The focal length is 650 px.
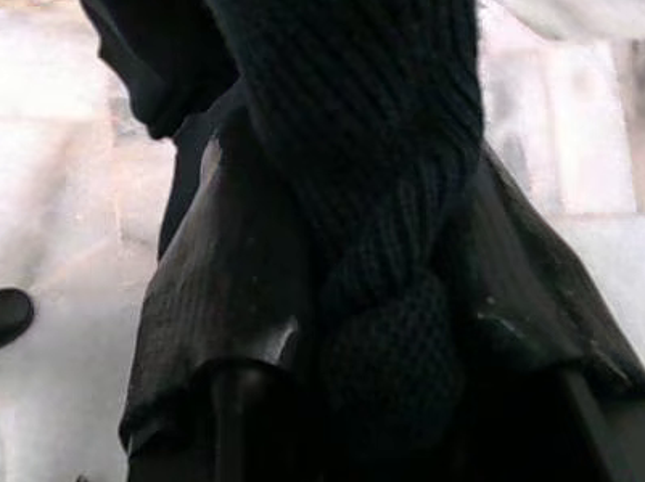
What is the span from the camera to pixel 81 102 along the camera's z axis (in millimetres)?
888

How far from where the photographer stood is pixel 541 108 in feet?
3.239

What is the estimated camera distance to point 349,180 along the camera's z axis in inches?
2.41

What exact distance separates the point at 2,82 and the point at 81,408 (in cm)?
46.3

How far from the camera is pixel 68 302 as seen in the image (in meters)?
0.784

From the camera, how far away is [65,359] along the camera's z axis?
75.9 cm

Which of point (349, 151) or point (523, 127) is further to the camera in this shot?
point (523, 127)

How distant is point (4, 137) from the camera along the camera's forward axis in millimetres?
840

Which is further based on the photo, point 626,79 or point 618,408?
point 626,79

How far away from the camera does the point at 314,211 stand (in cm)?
6.3

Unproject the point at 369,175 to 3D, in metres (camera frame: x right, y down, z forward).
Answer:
(0.004, -0.006, 0.061)

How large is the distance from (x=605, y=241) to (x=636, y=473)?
928mm

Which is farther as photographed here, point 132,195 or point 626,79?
point 626,79

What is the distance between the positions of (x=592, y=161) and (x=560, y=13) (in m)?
0.263

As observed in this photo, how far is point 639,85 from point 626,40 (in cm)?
8.3

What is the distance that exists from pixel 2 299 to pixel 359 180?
2.573 feet

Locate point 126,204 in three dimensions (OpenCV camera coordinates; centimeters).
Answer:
(-26.1, -4.8, 85.1)

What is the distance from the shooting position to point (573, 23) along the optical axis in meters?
1.048

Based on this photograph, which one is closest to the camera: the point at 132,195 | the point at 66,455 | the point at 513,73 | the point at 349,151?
the point at 349,151

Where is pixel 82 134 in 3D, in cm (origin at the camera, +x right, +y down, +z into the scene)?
(-33.1, -14.7, 87.0)

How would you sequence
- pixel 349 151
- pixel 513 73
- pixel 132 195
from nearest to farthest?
pixel 349 151 → pixel 132 195 → pixel 513 73

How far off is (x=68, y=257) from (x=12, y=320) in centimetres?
10.3

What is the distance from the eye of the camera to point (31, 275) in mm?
785
